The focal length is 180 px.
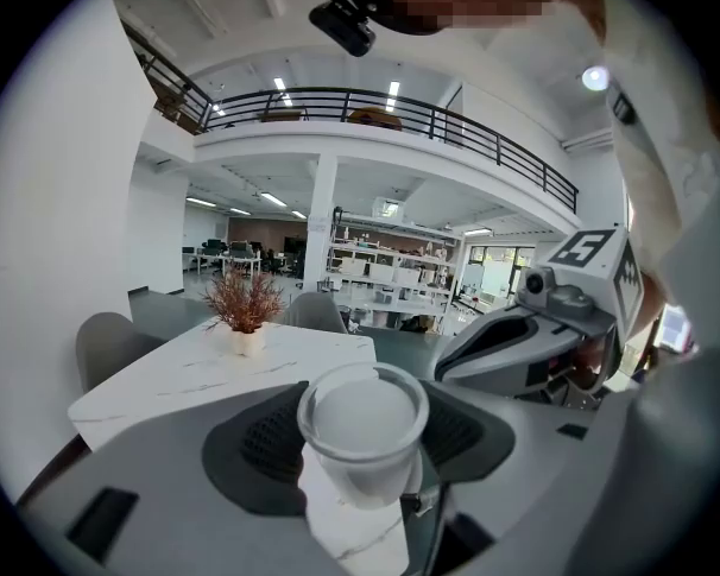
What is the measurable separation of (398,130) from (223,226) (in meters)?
5.475

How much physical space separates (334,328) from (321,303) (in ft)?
0.573

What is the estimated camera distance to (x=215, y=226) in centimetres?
462.0

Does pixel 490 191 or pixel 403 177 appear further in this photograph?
pixel 403 177

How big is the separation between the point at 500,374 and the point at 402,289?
9.695 feet

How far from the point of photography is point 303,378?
424mm

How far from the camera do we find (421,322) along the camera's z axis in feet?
9.443

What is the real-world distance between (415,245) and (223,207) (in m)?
5.664

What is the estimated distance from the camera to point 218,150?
6.427 ft

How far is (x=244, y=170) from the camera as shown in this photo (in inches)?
116.24

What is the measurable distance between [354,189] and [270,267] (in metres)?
3.464

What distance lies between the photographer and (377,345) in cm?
222.5

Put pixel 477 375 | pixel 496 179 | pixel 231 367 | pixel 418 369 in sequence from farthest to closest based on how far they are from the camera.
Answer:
pixel 496 179 > pixel 418 369 > pixel 231 367 > pixel 477 375

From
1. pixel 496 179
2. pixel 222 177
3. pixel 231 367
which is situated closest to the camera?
pixel 231 367

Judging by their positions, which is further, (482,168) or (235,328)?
(482,168)

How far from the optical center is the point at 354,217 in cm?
234.5

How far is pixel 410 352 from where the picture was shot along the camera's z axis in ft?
7.074

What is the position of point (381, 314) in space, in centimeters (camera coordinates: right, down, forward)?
(36.3, 43.2, 291.8)

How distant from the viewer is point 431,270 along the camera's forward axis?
288.8 centimetres

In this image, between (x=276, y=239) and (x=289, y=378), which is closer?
(x=289, y=378)

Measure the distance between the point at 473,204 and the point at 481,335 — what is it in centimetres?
424.0

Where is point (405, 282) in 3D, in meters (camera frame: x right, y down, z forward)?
(0.660, -0.088, 2.544)

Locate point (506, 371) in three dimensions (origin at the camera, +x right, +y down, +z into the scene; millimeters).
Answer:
(92, 51, 87)
